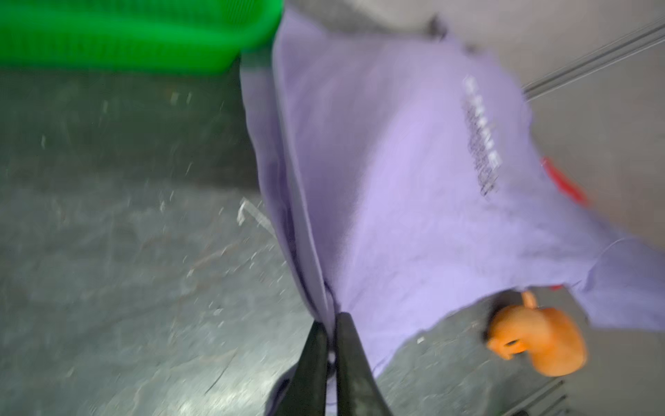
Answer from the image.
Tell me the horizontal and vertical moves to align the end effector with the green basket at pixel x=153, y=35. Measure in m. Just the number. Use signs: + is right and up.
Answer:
(-0.131, +0.112)
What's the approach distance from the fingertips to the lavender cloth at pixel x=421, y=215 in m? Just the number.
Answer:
0.101
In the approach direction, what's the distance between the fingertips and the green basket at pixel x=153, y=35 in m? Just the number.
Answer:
0.147
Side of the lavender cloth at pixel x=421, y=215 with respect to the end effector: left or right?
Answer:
right
